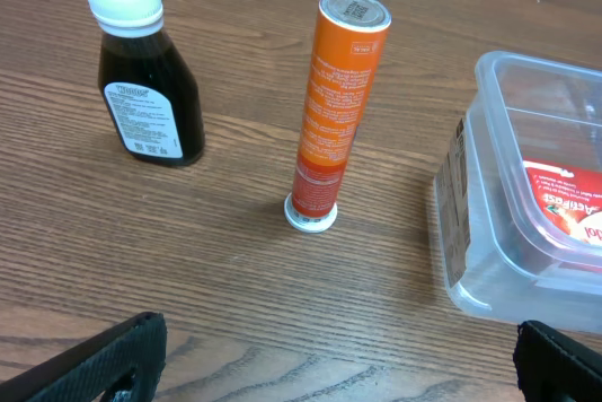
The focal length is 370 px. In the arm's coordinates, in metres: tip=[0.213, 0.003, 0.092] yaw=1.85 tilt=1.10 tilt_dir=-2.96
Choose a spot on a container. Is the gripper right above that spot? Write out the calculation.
Container: at (486, 226)
Spot straight below the gripper: (295, 397)
Error right in the image ~ 0.077 m
Error up in the image ~ 0.065 m
Image right, in the arm's axes = (cos(yaw), sin(yaw)) = (cos(1.85), sin(1.85)) = (-0.276, 0.961)
Image up, in the arm's axes = (-sin(yaw), cos(yaw)) = (-0.961, -0.276)
Move = error right * image right + error up * image up = 0.077 * (-0.276, 0.961) + 0.065 * (-0.961, -0.276) = (-0.084, 0.056) m
New position = tip + move = (0.213, 0.003) + (-0.084, 0.056) = (0.129, 0.059) m
Distance to move = sqrt((-0.084)**2 + 0.056**2) = 0.101 m
Lined up (within 0.02 m)? 0.101 >= 0.02, so no
